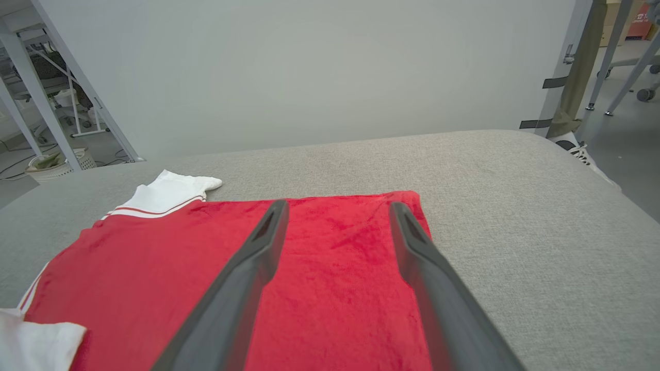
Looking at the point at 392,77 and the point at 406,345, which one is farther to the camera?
the point at 392,77

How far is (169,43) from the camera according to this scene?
594 mm

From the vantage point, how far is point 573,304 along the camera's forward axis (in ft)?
0.630

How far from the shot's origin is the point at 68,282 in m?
0.273

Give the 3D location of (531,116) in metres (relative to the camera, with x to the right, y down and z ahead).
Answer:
(0.466, -0.156, 0.569)

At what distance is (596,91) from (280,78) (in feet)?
5.699

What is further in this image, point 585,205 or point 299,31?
point 299,31

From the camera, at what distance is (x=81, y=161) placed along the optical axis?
4.139 ft

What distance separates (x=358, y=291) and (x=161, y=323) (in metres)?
0.179

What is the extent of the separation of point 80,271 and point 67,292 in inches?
1.05

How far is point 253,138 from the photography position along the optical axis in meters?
0.730

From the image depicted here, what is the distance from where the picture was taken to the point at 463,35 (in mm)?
494

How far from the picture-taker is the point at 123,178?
46.8cm

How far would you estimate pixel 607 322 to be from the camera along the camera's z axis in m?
0.179

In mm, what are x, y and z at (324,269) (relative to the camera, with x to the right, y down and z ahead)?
(-4, 81, 241)

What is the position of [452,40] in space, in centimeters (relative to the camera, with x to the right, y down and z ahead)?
(25.0, -29.1, 50.3)

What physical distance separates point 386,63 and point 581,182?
0.406 metres

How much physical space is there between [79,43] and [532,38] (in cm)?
106.5

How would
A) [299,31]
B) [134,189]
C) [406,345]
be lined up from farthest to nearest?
[299,31] → [134,189] → [406,345]

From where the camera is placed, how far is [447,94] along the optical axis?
0.569m

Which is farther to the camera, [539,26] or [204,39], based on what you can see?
[204,39]

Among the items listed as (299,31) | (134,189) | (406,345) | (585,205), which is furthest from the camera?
(299,31)

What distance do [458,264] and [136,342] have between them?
0.961 ft
